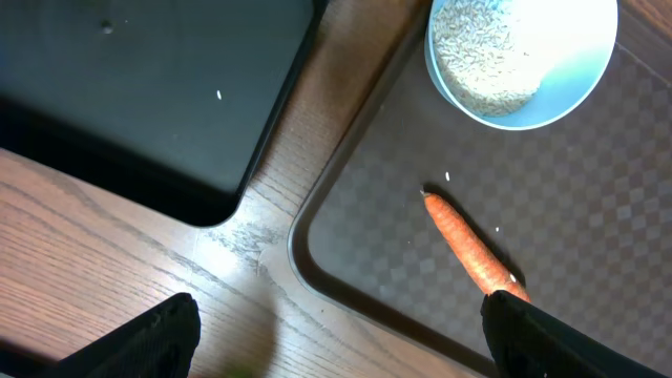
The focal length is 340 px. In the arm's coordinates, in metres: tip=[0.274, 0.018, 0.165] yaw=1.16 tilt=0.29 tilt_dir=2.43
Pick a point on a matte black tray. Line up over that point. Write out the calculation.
Matte black tray: pixel (559, 187)
Going straight down, the gripper lands at: (318, 194)
Error right in the picture ~ 0.197 m
Error up in the picture ~ 0.005 m
Picture right, in the arm's axes = (cos(yaw), sin(yaw)) = (cos(1.16), sin(1.16)) = (0.399, 0.917)
Picture up, in the arm's axes = (-sin(yaw), cos(yaw)) = (-0.917, 0.399)
Move = error right * picture right + error up * picture up = 0.197 * (0.399, 0.917) + 0.005 * (-0.917, 0.399) = (0.074, 0.183) m
New position = tip + move = (0.274, 0.018) + (0.074, 0.183) = (0.348, 0.201) m
Length of the move = sqrt(0.074**2 + 0.183**2) = 0.197 m
Lined up before the move (within 0.02 m)? 0.197 >= 0.02, so no
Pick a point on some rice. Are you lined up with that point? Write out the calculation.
Rice: pixel (486, 62)
Going straight down, the gripper lands at: (318, 194)
Error right in the picture ~ 0.118 m
Error up in the picture ~ 0.098 m
Picture right, in the arm's axes = (cos(yaw), sin(yaw)) = (cos(1.16), sin(1.16)) = (0.399, 0.917)
Picture up, in the arm's axes = (-sin(yaw), cos(yaw)) = (-0.917, 0.399)
Move = error right * picture right + error up * picture up = 0.118 * (0.399, 0.917) + 0.098 * (-0.917, 0.399) = (-0.043, 0.147) m
New position = tip + move = (0.274, 0.018) + (-0.043, 0.147) = (0.231, 0.165) m
Length of the move = sqrt((-0.043)**2 + 0.147**2) = 0.153 m
Lined up (within 0.02 m)? 0.153 >= 0.02, so no
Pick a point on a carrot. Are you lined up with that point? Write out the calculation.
Carrot: pixel (488, 272)
Going straight down, the gripper lands at: (318, 194)
Error right in the picture ~ 0.131 m
Error up in the picture ~ -0.058 m
Picture right, in the arm's axes = (cos(yaw), sin(yaw)) = (cos(1.16), sin(1.16)) = (0.399, 0.917)
Picture up, in the arm's axes = (-sin(yaw), cos(yaw)) = (-0.917, 0.399)
Move = error right * picture right + error up * picture up = 0.131 * (0.399, 0.917) + (-0.058) * (-0.917, 0.399) = (0.105, 0.097) m
New position = tip + move = (0.274, 0.018) + (0.105, 0.097) = (0.379, 0.115) m
Length of the move = sqrt(0.105**2 + 0.097**2) = 0.143 m
Lined up (within 0.02 m)? 0.143 >= 0.02, so no
